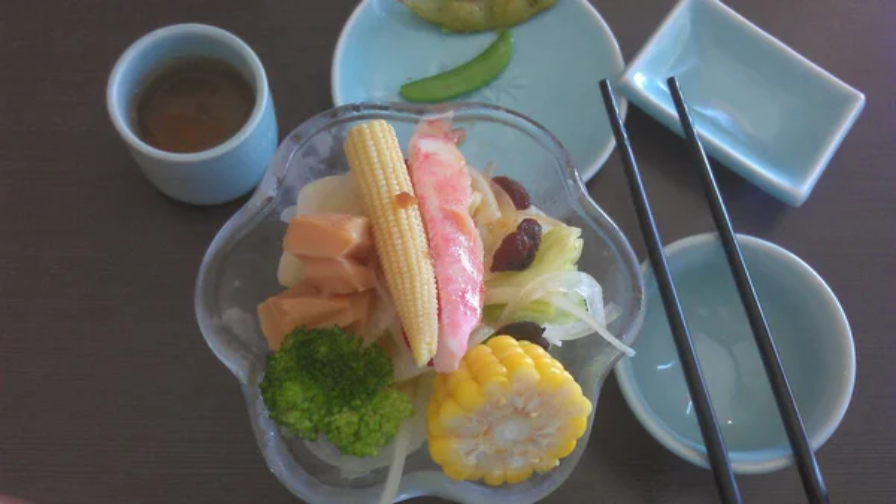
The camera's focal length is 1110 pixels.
> Depth order question: does the point at (x=831, y=20) come after the broccoli floret at (x=333, y=391) going away from the camera? Reply YES or NO.
YES.
> What's the distance to the green pea pod from the camera position?
47.9 cm.
> What is the distance between the camera and the blue ceramic bowl at (x=738, y=354)?
44.5 cm.
> Please report the distance between the lens and the white ceramic cup.
40.4 cm.
> Find which of the point at (x=90, y=427) and the point at (x=493, y=51) lies farther from the camera.
The point at (x=493, y=51).
> Could you estimate how far the point at (x=520, y=66) is from the camera?
48.8 cm.
